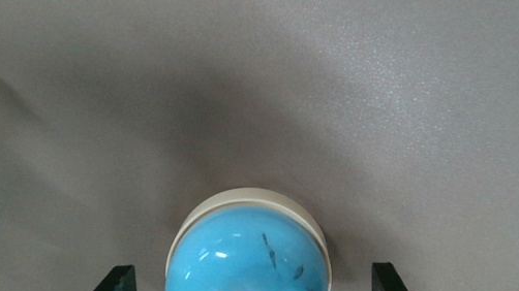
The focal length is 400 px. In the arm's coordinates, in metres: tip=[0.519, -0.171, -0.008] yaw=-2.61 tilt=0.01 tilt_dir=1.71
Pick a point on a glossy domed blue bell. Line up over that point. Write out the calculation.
Glossy domed blue bell: pixel (248, 284)
Going straight down, the gripper lands at: (253, 270)
Error right in the picture ≈ 0.001 m
Error up in the picture ≈ 0.013 m (measured in the arm's xy plane; from this camera angle, the point appears below the landing spot)
Picture right, in the arm's axes = (cos(yaw), sin(yaw)) = (cos(-2.61), sin(-2.61)) = (-0.862, -0.507)
Picture up, in the arm's axes = (-sin(yaw), cos(yaw)) = (0.507, -0.862)
Move = error right × picture right + error up × picture up = 0.001 × (-0.862, -0.507) + 0.013 × (0.507, -0.862) = (0.006, -0.012) m
Goal = tip + move = (0.519, -0.171) + (0.006, -0.012) = (0.525, -0.183) m
Length of the move = √(0.006² + (-0.012)²) = 0.013 m
Lined up to begin with (within 0.02 m)? 0.013 < 0.02, so yes
